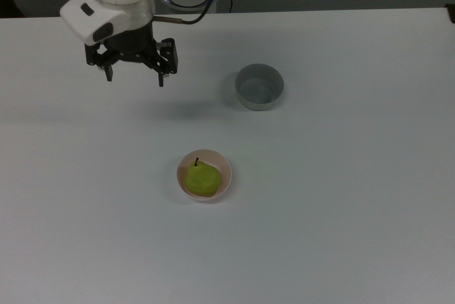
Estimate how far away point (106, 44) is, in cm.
64.1
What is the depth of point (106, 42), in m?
0.637
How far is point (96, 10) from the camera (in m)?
0.530
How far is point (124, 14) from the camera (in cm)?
53.4
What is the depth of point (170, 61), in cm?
66.6
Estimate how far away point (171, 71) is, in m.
0.690
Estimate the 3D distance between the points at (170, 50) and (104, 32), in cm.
13.0
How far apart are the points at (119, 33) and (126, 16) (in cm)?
4.7
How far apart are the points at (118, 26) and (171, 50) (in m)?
0.117
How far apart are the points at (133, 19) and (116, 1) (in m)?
0.038
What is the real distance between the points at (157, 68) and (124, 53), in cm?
6.0
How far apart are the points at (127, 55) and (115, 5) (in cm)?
14.3
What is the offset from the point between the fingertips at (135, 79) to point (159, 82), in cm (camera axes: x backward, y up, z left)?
1.4, -0.8, -4.6
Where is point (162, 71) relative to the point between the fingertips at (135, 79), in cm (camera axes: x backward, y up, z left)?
4.2, 0.5, -5.5
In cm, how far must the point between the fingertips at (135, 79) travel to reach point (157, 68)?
7.0
